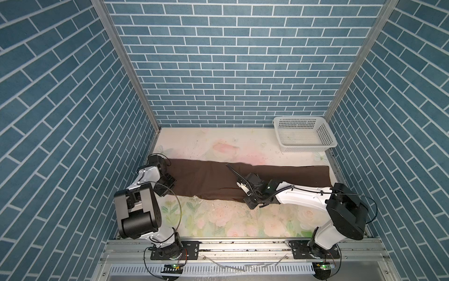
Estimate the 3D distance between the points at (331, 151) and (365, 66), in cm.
53.6
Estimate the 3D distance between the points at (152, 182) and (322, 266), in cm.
77.3
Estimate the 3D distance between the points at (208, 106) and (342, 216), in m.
0.924
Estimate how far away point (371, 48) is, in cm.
83.0
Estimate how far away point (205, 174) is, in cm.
96.8
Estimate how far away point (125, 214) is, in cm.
44.8
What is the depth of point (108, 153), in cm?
77.9
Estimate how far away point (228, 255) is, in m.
0.744
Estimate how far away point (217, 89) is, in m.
1.034
